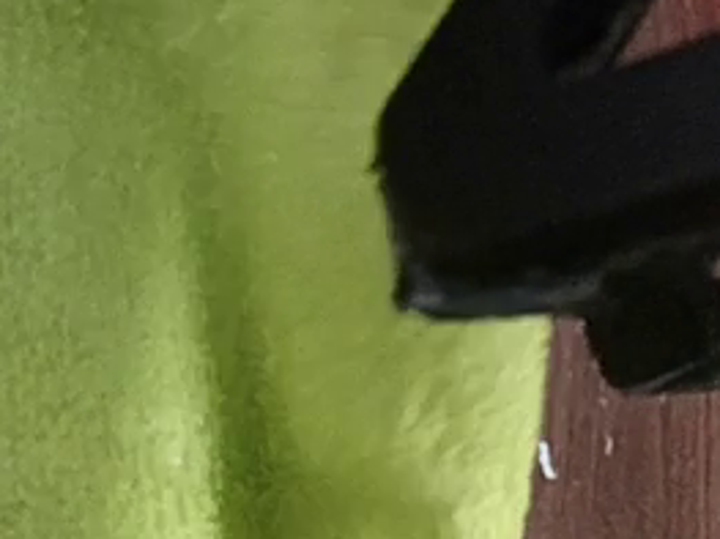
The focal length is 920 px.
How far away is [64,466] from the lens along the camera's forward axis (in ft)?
0.242

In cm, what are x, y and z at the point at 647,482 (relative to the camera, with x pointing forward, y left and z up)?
(16.0, -5.2, -3.9)

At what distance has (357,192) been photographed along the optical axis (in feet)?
0.280

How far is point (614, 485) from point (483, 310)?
0.323 feet

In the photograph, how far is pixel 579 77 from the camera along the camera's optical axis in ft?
0.190

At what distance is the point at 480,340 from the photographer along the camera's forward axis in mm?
82

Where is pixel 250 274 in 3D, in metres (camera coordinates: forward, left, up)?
(0.088, 0.010, -0.001)

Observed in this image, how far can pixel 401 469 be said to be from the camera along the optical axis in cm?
8.3

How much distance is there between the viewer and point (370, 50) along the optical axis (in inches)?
3.39

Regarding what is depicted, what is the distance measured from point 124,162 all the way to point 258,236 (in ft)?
0.048

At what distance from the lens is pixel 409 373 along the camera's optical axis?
8.3 centimetres

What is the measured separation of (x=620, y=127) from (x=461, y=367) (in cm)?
3.3

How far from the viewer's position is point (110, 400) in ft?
0.256

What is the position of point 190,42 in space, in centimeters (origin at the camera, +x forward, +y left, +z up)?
(8.8, 1.7, 2.2)

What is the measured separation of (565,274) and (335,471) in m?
0.035

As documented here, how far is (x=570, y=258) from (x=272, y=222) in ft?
0.120

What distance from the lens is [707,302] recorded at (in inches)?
3.63
